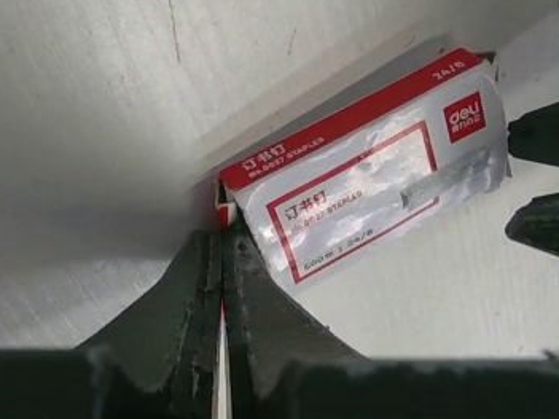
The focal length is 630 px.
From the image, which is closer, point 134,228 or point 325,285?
point 134,228

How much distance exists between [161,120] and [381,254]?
0.09 metres

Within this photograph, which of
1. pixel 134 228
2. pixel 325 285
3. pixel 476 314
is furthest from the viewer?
pixel 476 314

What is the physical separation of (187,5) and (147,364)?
0.07 meters

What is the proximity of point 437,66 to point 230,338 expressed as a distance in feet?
0.32

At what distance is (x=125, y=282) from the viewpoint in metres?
0.14

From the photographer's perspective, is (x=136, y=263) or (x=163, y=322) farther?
(x=136, y=263)

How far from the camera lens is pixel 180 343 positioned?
80mm

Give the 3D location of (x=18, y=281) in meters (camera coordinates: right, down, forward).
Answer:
(-0.055, 0.015, 0.128)

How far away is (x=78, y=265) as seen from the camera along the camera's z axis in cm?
13.4

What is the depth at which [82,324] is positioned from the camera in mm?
143

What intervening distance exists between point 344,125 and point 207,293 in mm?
61

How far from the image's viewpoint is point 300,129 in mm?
149

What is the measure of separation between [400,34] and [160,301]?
92mm

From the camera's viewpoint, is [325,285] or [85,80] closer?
[85,80]

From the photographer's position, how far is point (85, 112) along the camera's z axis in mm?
117

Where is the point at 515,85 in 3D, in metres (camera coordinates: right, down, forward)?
(0.068, -0.036, 0.186)

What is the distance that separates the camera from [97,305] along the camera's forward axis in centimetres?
14.3

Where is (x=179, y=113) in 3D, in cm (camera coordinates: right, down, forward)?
(-2.1, -2.0, 12.9)

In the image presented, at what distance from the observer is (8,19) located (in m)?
0.10

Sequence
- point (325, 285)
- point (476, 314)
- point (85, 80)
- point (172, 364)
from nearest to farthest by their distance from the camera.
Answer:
point (172, 364), point (85, 80), point (325, 285), point (476, 314)

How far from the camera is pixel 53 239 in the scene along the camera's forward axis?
0.13 m

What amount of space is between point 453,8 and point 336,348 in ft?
0.35
